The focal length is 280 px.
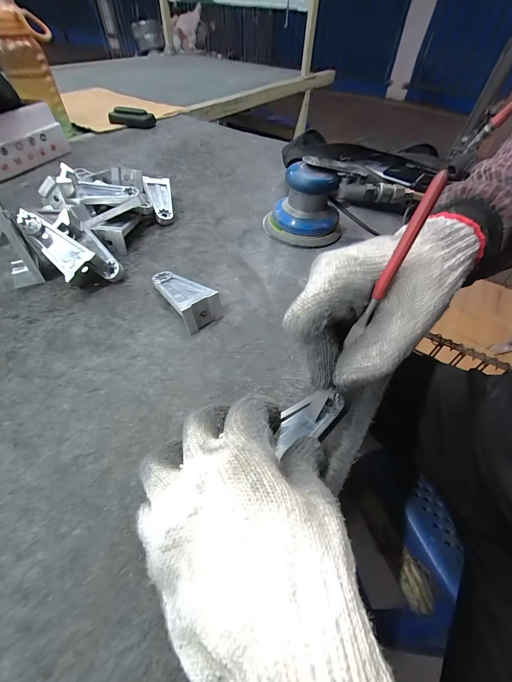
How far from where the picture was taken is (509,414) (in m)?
0.261

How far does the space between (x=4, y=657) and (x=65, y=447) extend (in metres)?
0.110

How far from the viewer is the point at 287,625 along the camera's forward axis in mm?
103

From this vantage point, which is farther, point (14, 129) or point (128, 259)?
point (14, 129)

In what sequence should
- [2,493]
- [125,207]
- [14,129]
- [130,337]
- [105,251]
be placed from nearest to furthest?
1. [2,493]
2. [130,337]
3. [105,251]
4. [125,207]
5. [14,129]

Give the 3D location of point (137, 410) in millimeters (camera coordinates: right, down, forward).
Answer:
(-100, 59, 237)

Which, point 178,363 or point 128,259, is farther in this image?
point 128,259

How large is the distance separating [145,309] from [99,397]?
0.111m

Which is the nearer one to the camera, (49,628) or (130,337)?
(49,628)

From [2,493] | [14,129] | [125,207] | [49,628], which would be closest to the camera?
[49,628]

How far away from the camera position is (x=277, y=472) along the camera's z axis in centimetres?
14.5

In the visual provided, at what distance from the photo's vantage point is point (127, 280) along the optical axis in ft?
1.140

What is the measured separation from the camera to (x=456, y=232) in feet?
0.631

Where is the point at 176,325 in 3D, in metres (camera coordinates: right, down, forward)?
(-0.085, -0.016, 0.301)

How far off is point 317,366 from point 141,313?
21.6 centimetres

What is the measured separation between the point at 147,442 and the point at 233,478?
0.374 feet

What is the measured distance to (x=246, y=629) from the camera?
0.106 metres

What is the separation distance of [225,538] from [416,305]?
16.1 cm

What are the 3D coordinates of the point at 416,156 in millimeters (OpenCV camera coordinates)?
(279, -320, 488)

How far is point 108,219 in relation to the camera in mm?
384

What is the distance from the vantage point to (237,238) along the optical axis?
0.414 m

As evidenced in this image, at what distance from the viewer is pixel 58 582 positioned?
16.8 centimetres

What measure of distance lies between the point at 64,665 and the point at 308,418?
0.198 m
